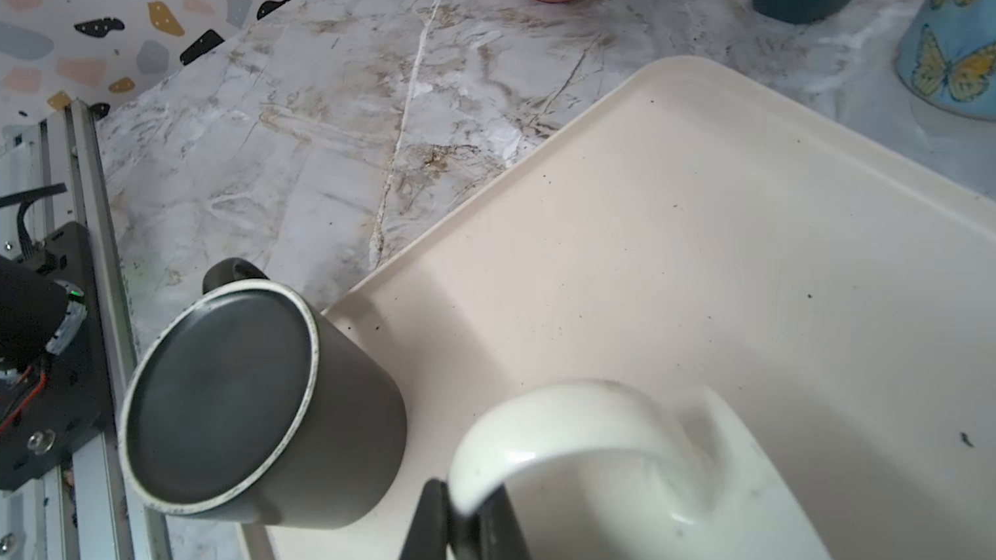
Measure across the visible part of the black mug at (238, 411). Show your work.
Physical size ≈ 11.7 cm
Opposite edges: (152, 345), (368, 511)
Size in pixels = √((368 - 152)² + (511 - 345)²) = 272 px
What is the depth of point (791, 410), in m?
0.198
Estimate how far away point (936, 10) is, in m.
0.240
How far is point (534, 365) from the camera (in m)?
0.235
